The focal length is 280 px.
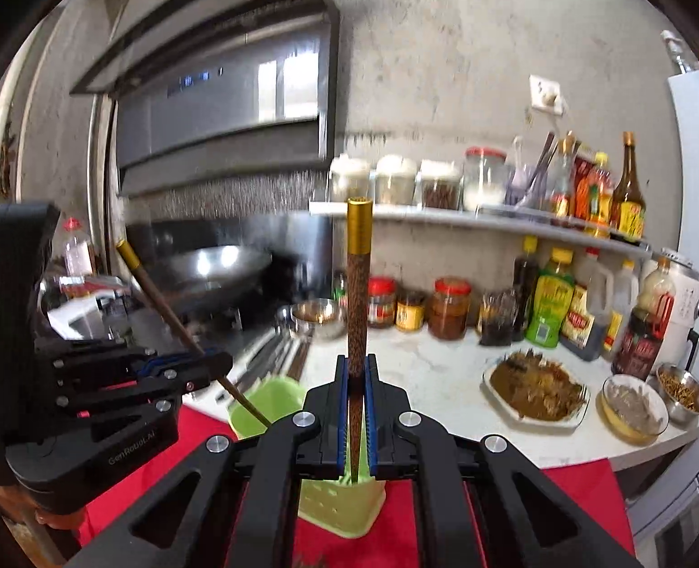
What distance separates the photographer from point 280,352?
55.4 cm

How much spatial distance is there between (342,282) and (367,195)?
0.213 m

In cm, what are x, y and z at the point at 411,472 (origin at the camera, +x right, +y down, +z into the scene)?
(1.6, 4.9, 5.9)

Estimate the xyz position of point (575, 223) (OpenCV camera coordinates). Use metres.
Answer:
(0.463, -0.131, 0.423)

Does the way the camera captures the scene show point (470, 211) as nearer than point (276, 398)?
No

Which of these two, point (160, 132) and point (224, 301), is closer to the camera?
point (224, 301)

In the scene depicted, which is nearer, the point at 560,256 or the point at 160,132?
the point at 560,256

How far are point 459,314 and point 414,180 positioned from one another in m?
0.305

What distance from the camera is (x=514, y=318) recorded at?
0.564 meters

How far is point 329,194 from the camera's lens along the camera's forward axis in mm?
570

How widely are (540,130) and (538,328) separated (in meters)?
0.479

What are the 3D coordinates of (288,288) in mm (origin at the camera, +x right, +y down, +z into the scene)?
(-169, 11, 765)

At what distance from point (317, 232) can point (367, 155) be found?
22.9 centimetres

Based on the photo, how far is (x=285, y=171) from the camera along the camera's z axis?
26.15 inches

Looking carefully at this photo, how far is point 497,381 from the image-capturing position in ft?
1.364

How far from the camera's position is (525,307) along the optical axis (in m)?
0.560

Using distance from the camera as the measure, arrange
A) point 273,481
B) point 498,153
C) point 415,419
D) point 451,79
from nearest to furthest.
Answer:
1. point 273,481
2. point 415,419
3. point 498,153
4. point 451,79

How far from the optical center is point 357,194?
0.556 m

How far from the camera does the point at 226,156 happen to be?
65.2cm

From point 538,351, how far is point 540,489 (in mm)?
654

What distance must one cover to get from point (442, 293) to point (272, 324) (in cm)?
40.5

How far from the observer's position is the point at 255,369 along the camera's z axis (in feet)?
1.608

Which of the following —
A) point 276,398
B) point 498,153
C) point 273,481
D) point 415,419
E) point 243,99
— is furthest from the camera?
point 243,99
